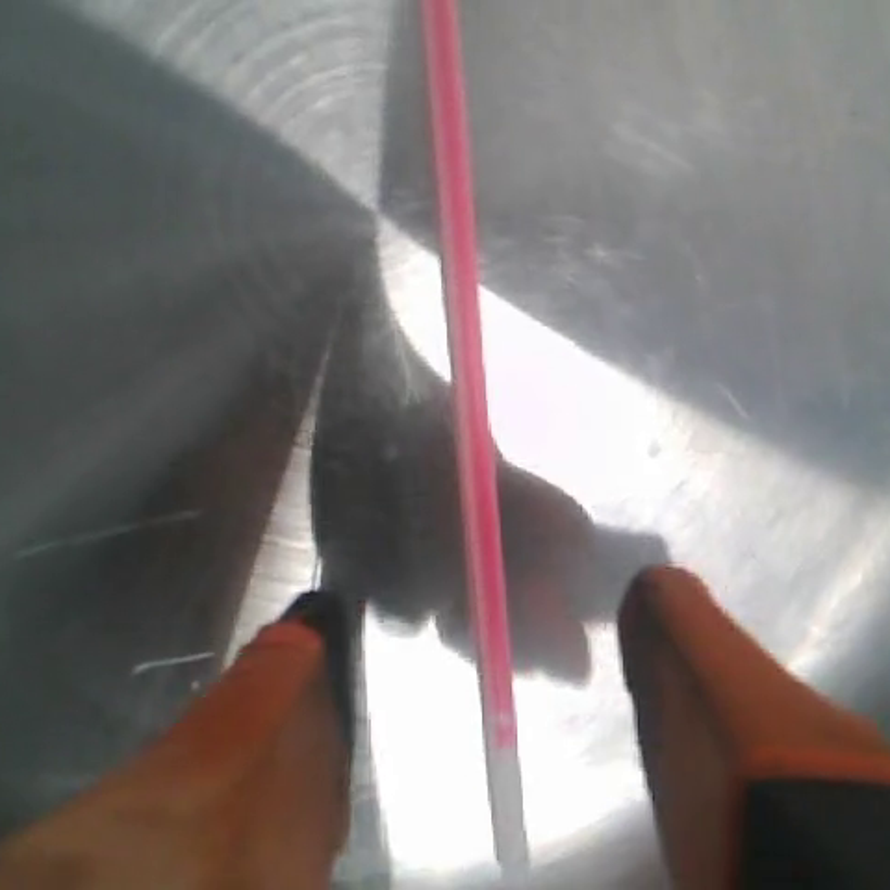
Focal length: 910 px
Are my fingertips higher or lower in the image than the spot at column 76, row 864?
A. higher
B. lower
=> A. higher
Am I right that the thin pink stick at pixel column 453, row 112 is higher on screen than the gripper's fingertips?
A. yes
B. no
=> A. yes
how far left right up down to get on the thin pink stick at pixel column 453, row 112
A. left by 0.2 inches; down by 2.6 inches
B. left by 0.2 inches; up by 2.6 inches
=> B. left by 0.2 inches; up by 2.6 inches
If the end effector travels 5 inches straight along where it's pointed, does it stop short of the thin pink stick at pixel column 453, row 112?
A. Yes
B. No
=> B. No
